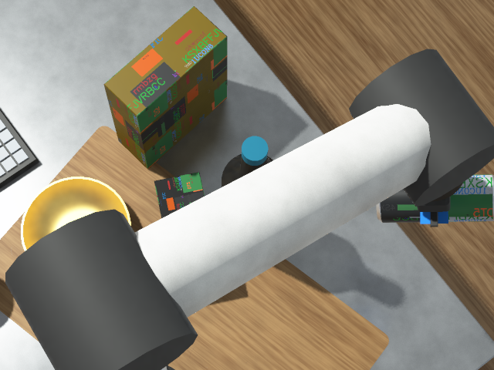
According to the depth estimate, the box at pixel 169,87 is 134 centimeters from the camera.
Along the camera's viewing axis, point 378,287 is 147 centimeters out.
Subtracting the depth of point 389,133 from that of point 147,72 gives 41 centimeters.
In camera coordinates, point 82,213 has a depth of 149 centimeters.
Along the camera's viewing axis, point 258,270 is 85 centimeters out.
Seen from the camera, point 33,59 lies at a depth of 157 centimeters.
